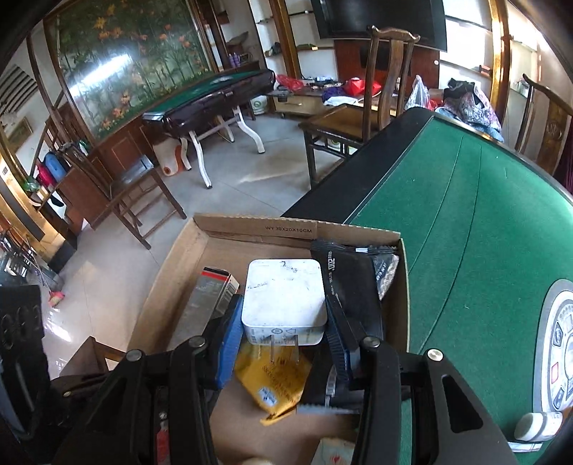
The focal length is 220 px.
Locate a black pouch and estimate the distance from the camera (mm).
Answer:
[349, 286], 132 mm

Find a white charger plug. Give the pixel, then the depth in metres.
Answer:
(285, 300), 0.108 metres

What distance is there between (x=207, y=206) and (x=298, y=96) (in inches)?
59.62

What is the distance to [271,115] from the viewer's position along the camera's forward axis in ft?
8.10

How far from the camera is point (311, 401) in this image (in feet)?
0.31

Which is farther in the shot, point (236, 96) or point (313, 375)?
point (236, 96)

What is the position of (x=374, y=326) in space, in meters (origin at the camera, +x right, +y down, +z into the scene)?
(0.048, 0.045, 0.106)

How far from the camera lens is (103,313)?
3.904 ft

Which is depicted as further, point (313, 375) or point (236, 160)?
point (236, 160)

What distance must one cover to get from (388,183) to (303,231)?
0.16m

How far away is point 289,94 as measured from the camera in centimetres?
140.6

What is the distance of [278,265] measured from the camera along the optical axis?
125mm

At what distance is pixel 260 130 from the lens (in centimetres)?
224.3

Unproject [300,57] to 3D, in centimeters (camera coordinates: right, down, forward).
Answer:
(19.1, -219.5, 192.1)

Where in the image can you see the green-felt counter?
(476, 229)

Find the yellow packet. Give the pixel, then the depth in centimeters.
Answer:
[272, 379], 12.4 centimeters

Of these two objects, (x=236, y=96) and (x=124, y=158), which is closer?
(x=236, y=96)

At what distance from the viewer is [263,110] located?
2495 millimetres

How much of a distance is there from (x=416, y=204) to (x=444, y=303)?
0.13 m

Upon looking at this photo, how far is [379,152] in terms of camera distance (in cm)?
31.1

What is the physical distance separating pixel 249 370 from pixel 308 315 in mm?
68
